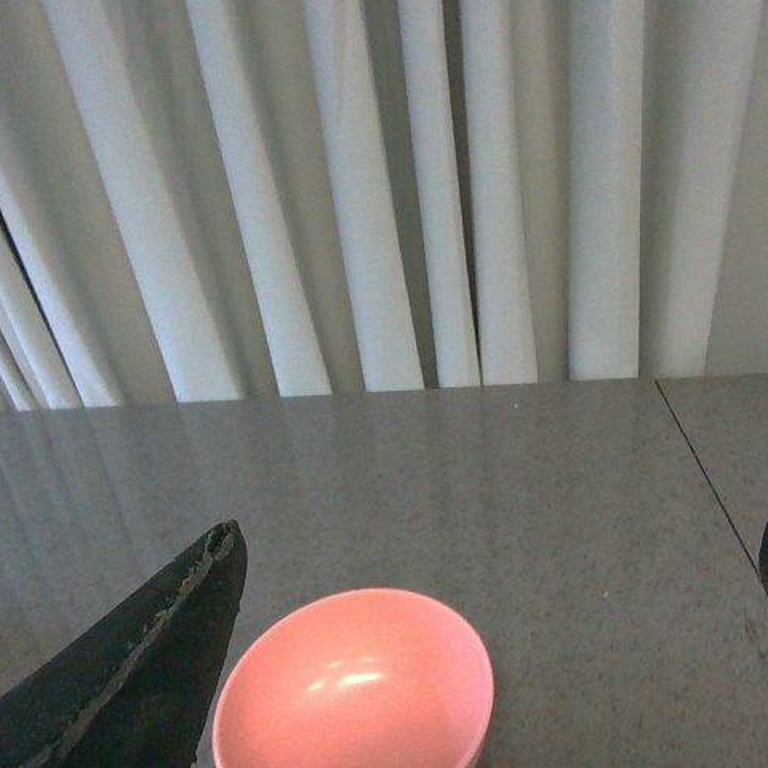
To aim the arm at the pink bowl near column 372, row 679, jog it 4 centimetres left and 26 centimetres down.
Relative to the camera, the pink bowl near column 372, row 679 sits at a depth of 37 centimetres.
